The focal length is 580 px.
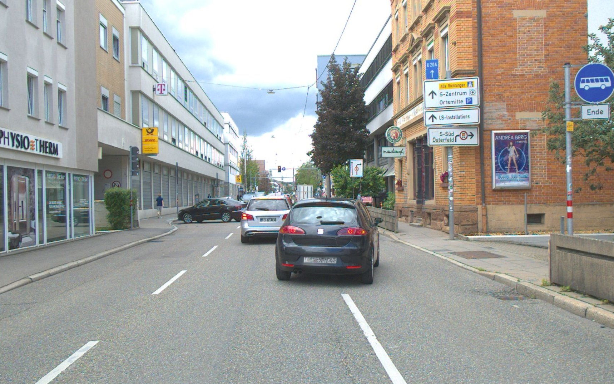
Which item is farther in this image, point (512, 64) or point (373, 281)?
point (512, 64)

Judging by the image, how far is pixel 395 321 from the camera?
23.6 ft

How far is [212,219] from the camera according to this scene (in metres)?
34.8

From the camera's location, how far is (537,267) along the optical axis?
1164 centimetres

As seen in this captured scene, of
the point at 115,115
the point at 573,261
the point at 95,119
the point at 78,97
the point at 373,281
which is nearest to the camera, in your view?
the point at 573,261

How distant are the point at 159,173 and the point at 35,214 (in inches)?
1155

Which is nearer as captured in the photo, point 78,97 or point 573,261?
point 573,261

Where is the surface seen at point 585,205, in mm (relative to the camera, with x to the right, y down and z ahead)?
(9369, 427, 19540)

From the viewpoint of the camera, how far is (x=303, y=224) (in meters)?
9.62

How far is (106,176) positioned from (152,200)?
7.32 m

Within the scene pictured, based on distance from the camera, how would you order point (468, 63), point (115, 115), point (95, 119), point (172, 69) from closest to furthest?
point (468, 63) < point (95, 119) < point (115, 115) < point (172, 69)

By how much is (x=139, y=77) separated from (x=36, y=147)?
20837 millimetres

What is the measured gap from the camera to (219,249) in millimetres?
17145

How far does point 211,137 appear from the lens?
74.4 m

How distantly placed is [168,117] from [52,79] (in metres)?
28.1

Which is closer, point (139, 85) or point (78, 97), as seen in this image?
point (78, 97)

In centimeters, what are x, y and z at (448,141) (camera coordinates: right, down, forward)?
(459, -157, 1880)

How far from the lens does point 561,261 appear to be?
8.99 m

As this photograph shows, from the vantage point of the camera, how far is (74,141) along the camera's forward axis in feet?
69.3

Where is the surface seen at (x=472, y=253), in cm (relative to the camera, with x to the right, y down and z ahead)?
(422, 150, 1479)

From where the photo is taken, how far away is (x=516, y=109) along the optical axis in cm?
1953

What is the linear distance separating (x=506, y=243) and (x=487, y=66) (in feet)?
18.4

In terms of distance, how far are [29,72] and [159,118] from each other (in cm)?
2654
